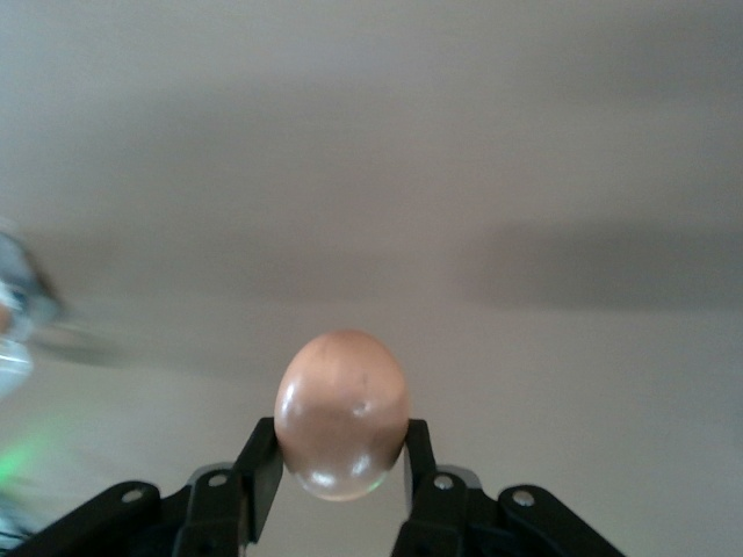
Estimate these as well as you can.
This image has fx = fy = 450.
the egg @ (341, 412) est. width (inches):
1.7
